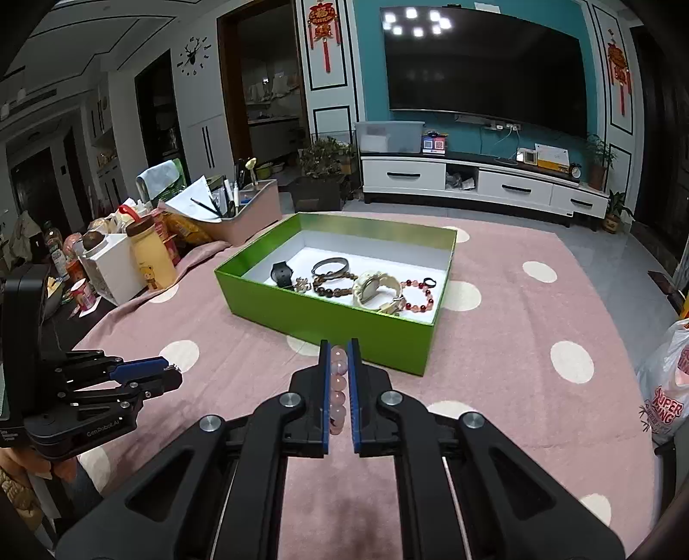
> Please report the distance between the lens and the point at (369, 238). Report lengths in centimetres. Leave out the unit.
42.4
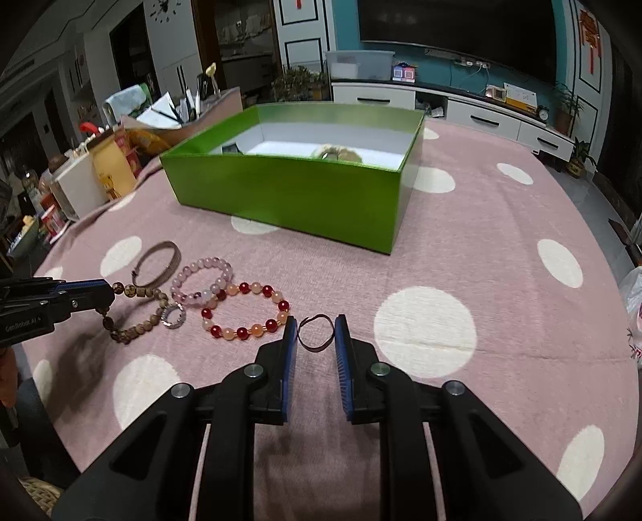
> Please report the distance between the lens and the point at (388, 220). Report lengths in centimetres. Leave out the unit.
16.9
